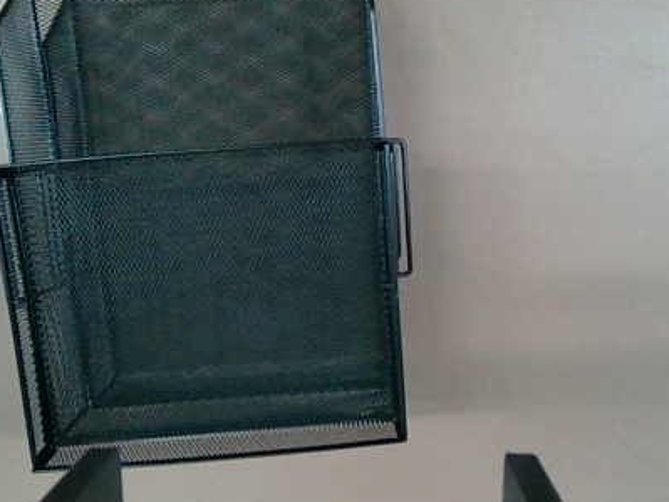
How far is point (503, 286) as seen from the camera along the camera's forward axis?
1.858 ft

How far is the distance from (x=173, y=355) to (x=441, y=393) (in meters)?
0.24

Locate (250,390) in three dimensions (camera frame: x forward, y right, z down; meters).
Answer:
(0.554, -0.070, 0.117)

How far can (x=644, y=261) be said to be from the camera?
1.845ft

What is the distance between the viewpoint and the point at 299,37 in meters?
0.53

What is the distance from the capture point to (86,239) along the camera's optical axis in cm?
53.3

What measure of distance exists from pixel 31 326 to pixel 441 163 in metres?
0.34

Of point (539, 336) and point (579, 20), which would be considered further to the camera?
point (539, 336)

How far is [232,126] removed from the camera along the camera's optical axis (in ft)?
1.79

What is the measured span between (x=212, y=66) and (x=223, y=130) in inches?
2.08

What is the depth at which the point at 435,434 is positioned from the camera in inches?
23.19

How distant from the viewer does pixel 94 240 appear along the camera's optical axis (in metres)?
0.55

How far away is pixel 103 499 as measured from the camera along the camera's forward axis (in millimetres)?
143

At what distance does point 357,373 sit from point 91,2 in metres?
0.38

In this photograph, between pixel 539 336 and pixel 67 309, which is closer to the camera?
pixel 67 309

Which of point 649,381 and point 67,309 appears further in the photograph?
point 649,381

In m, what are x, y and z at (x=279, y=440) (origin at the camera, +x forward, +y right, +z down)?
(0.439, -0.037, 0.126)

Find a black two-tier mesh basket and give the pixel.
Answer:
(198,150)
